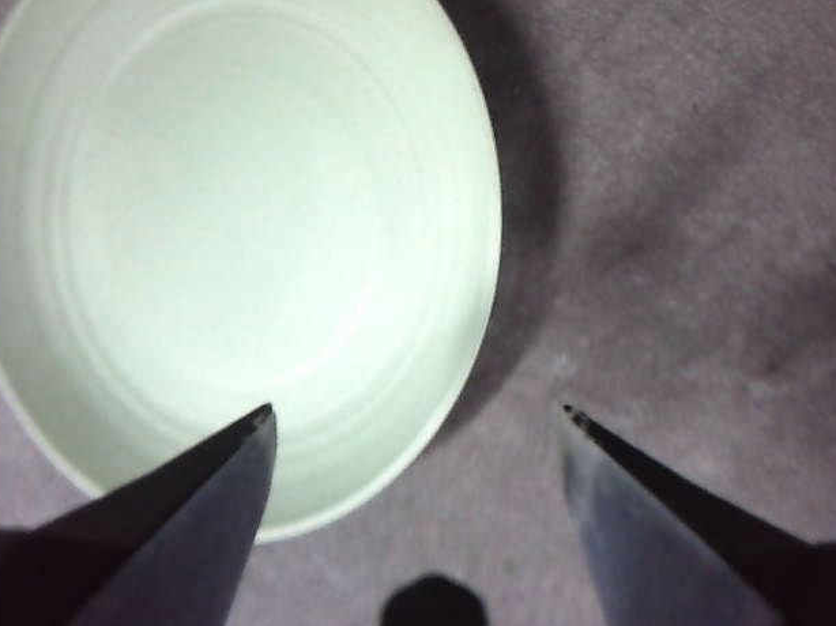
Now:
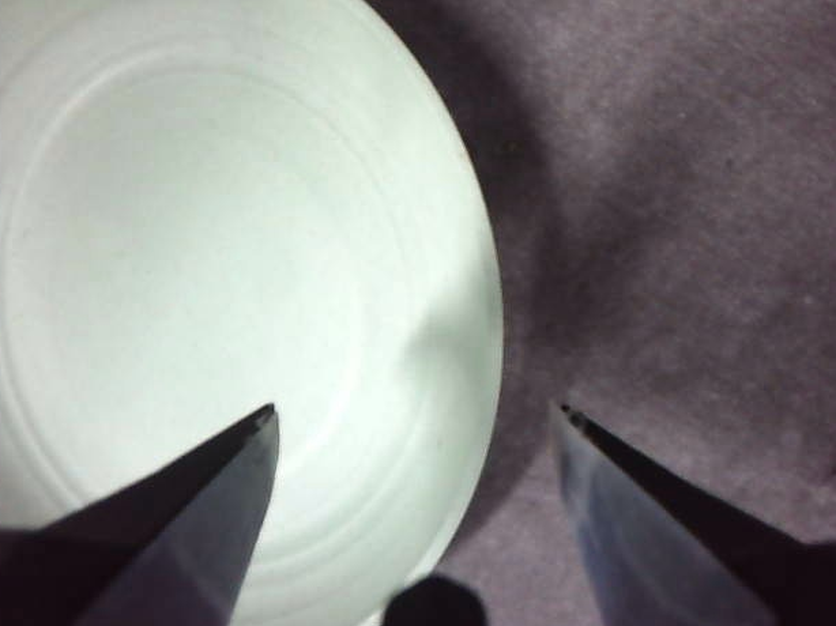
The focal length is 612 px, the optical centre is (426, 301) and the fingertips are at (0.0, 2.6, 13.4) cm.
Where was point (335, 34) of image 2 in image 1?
out of view
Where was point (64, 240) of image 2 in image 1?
[124, 162]
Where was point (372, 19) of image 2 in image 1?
out of view
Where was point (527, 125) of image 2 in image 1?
[530, 71]
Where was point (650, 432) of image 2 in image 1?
[619, 335]
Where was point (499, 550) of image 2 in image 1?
[488, 435]
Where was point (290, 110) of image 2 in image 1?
[330, 52]
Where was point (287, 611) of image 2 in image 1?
[309, 481]
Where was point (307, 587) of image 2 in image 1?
[325, 462]
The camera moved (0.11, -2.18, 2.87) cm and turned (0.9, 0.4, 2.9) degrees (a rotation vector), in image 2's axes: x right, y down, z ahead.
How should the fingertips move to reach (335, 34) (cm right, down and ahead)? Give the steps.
Same point in image 1: out of view, so can't triangulate
Depth by eye ≈ 13.9 cm
Right of the camera = (x − centre x) × depth ÷ focal length = (335 − 426) × 13.9 ÷ 612 = -2.1 cm
Down from the camera = (y − centre y) × depth ÷ focal length = (34 − 301) × 13.9 ÷ 612 = -6.1 cm
Offset = (right, down, depth) − fingertips = (-2.1, -6.1, 13.9) − (0.0, 2.6, 13.4) = (-2.1, -8.7, 0.5) cm
Between the fingers? no
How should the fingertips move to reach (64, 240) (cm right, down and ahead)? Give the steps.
Same point in image 1: (124, 162)
Lens distortion: small
Without the rotation = (124, 162) rotated by (-0.9, -0.4, -2.9) degrees = (113, 187)
Shift in y = 187 − 240 = -53 px
Pixels from centre = 187 − 301 = -114 px
Depth = (focal length × move down − pixels from centre × move ahead) ÷ shift = (612 × (-2.18) − (-114) × 2.87) ÷ (-53) = (-1334.16 − (-327.18)) ÷ (-53) = -1006.98 ÷ (-53) = 19.0 cm
Right of the camera = (x − centre x) × depth ÷ focal length = (64 − 426) × 19.0 ÷ 612 = -11.2 cm
Down from the camera = (y − centre y) × depth ÷ focal length = (240 − 301) × 19.0 ÷ 612 = -1.9 cm
Offset = (right, down, depth) − fingertips = (-11.2, -1.9, 19.0) − (0.0, 2.6, 13.4) = (-11.2, -4.5, 5.6) cm
Between the fingers? no
